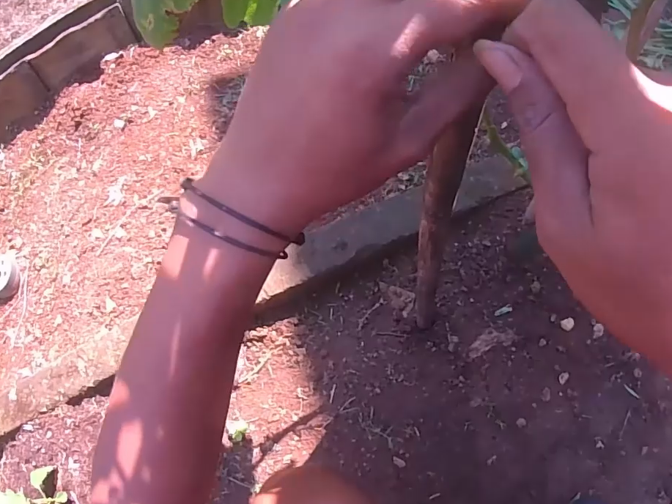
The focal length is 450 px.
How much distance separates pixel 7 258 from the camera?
88.9cm

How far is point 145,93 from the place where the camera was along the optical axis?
106.2 cm

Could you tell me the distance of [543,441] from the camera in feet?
2.129

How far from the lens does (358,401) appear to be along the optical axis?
27.49 inches

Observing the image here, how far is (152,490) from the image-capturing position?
0.225m

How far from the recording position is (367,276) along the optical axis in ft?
2.502

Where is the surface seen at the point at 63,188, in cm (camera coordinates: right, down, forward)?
(-70.6, -18.5, 100.0)

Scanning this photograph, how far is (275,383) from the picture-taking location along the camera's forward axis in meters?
0.719

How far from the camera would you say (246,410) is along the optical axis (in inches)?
27.36

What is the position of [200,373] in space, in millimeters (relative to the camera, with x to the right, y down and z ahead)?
(-70, 59, 216)

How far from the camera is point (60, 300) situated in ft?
2.810

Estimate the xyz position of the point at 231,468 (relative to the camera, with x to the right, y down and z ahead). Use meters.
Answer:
(-0.181, 0.343, 0.661)
